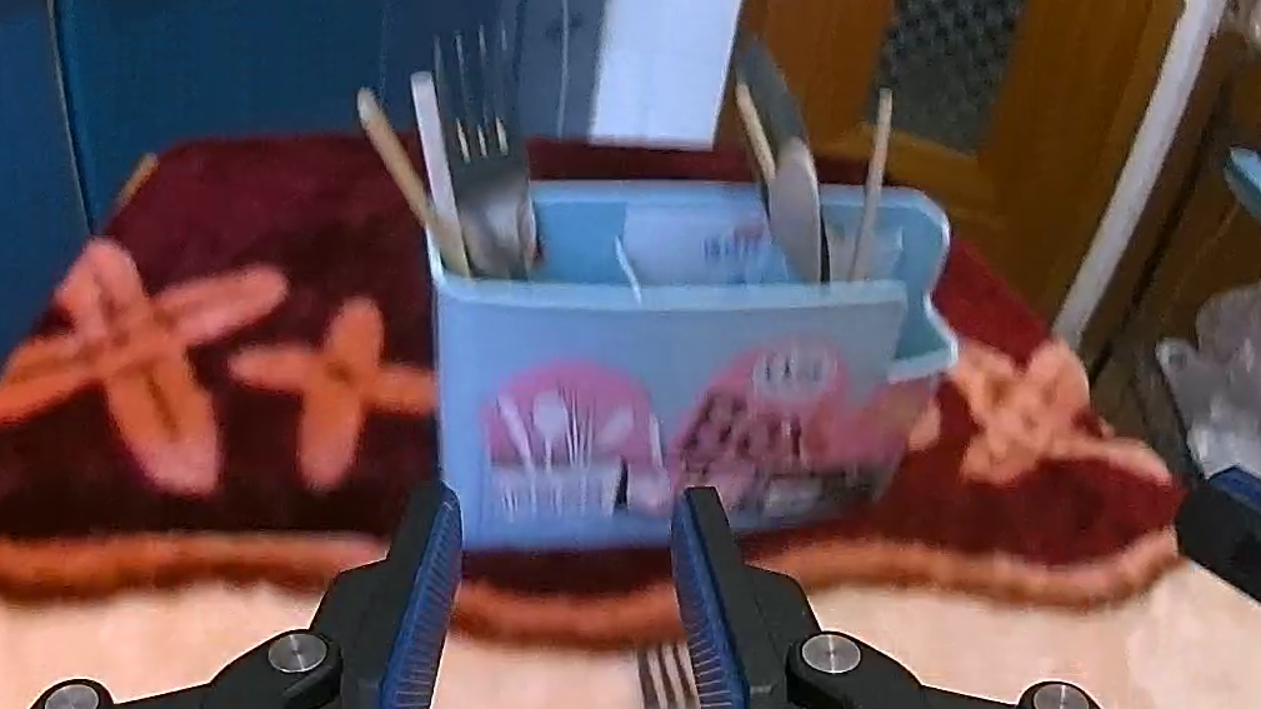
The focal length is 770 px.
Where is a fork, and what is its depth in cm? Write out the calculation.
Location: (481, 135)
Edges: (450, 162), (525, 150)
Size in pixels = sqrt((525 - 450)^2 + (162 - 150)^2) = 76 px
Real size ≈ 2.4 cm
Depth = focal length * real size / size in pixels = 770 * 2.4 / 76 = 24.3 cm
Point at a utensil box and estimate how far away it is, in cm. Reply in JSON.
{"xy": [662, 355], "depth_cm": 22.5}
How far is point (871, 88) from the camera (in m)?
1.391
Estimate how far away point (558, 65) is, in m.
1.488
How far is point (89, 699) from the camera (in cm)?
6.2
